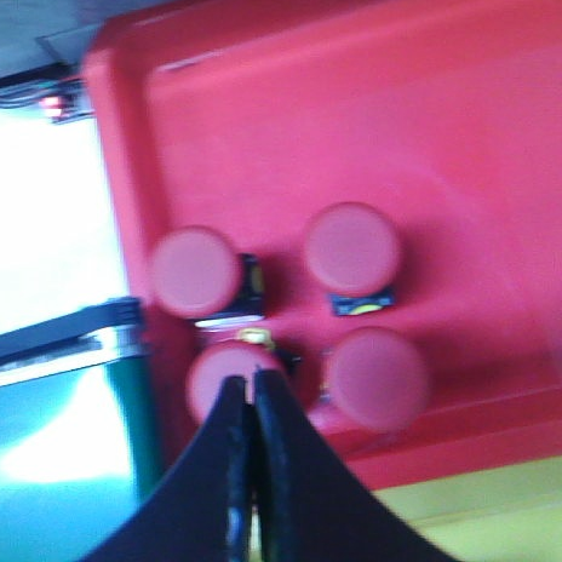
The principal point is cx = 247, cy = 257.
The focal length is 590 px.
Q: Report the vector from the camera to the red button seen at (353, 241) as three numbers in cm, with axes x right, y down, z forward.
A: (4.1, -0.6, 23.0)
